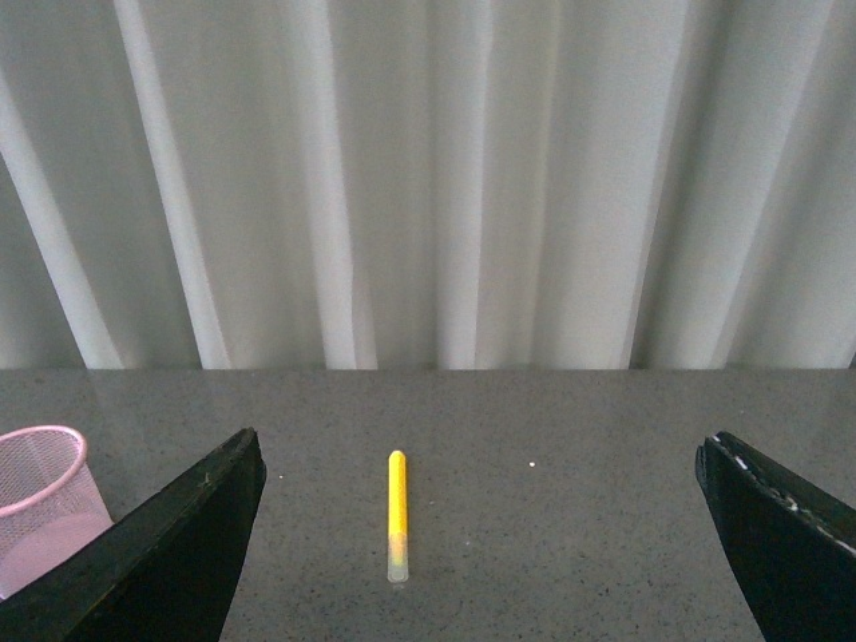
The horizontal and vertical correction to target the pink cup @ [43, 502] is 27 cm to the left and 21 cm down.
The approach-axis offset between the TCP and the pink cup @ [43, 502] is 17 cm.
